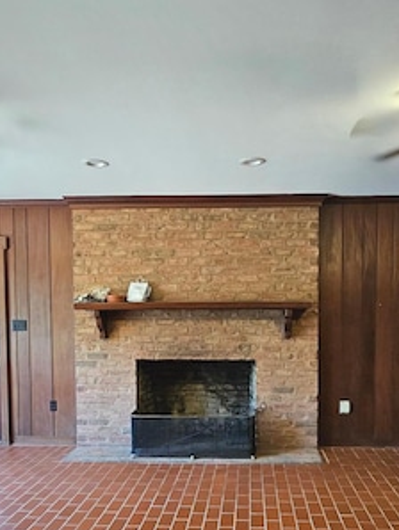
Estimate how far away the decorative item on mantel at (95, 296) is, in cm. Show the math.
Endpoints: (74, 296), (112, 294)
Actual span: about 37.9 cm
Span in pixels = sqrt((112 - 74)^2 + (296 - 294)^2) = 38 px
Focal length: about 450 px
Depth = focal length * actual span / span in pixels = 450 * 37.9 / 38 = 448.8 cm
